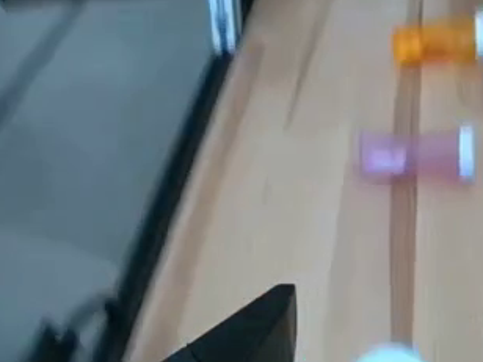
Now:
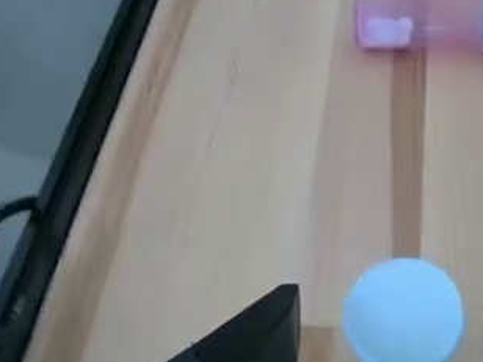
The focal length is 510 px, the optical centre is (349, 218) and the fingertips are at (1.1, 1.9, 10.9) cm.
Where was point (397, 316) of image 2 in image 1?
out of view
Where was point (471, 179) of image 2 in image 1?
[452, 279]
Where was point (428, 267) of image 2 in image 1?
[411, 358]
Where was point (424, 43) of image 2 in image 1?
[415, 171]
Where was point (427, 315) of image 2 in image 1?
out of view
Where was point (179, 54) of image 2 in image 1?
[223, 177]
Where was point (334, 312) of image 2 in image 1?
out of view
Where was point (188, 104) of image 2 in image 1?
[230, 217]
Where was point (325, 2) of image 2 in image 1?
[337, 137]
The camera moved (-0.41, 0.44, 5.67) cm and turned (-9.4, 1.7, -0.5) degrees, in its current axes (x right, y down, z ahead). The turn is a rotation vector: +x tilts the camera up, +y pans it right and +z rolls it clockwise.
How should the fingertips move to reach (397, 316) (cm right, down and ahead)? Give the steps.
In image 1: out of view, so can't triangulate
Depth ≈ 11.6 cm
Right of the camera = (x − centre x) × depth ÷ focal length = (397 − 349) × 11.6 ÷ 510 = 1.1 cm
Down from the camera = (y − centre y) × depth ÷ focal length = (316 − 218) × 11.6 ÷ 510 = 2.2 cm
From the fingertips = (right, down, depth) − fingertips = (1.1, 2.2, 11.6) − (1.1, 1.9, 10.9) = (0.0, 0.3, 0.7) cm
Between the fingers? maybe
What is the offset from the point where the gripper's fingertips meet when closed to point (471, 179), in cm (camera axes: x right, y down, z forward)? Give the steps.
In image 1: (452, 279)
Lens distortion: small
Without the rotation = (452, 279) rotated by (9.4, -1.7, 0.5) degrees = (436, 196)
Parallax in x = 436 − 471 = -35 px
Pixels from centre = 436 − 349 = 87 px
Depth = (focal length × move right − pixels from centre × move ahead) ÷ parallax = (510 × (-0.41) − 87 × 5.67) ÷ (-35) = (-209.1 − 493.29) ÷ (-35) = -702.39 ÷ (-35) = 20.1 cm
Right of the camera = (x − centre x) × depth ÷ focal length = (471 − 349) × 20.1 ÷ 510 = 4.8 cm
Down from the camera = (y − centre y) × depth ÷ focal length = (179 − 218) × 20.1 ÷ 510 = -1.5 cm
From the fingertips = (right, down, depth) − fingertips = (4.8, -1.5, 20.1) − (1.1, 1.9, 10.9) = (3.7, -3.4, 9.2) cm
Between the fingers? no
